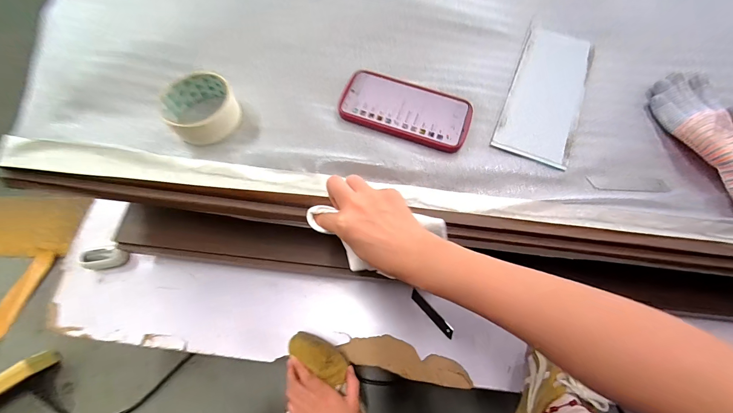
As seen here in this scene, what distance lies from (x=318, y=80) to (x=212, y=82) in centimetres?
14.0

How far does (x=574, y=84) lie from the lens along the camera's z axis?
1.445 feet

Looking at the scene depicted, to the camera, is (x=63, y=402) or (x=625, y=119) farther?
(x=63, y=402)

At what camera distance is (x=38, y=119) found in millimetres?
402

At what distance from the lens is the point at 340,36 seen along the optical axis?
1.533 feet

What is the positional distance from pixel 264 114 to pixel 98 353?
2.308ft

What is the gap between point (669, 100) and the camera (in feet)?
1.381

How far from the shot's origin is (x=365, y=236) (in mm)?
301

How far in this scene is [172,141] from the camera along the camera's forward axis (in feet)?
1.325

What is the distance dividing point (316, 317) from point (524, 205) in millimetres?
386

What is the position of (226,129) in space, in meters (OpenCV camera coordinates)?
(-0.178, -0.098, 0.402)

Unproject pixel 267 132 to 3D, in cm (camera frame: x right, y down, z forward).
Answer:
(-12.7, -9.5, 40.9)

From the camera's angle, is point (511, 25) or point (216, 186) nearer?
point (216, 186)

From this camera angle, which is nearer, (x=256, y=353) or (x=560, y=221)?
(x=560, y=221)

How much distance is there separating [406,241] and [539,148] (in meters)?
0.239

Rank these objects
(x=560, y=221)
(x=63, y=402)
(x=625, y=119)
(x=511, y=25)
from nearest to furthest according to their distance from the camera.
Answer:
(x=560, y=221)
(x=625, y=119)
(x=511, y=25)
(x=63, y=402)

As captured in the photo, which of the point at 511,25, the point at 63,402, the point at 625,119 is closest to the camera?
the point at 625,119

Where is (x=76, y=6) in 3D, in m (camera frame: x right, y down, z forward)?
(-0.429, -0.296, 0.468)

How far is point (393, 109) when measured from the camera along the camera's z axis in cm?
41.3

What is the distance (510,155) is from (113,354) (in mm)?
896

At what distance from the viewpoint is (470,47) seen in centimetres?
46.7

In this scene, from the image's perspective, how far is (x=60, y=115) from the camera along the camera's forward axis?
15.95 inches

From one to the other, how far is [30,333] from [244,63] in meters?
0.810
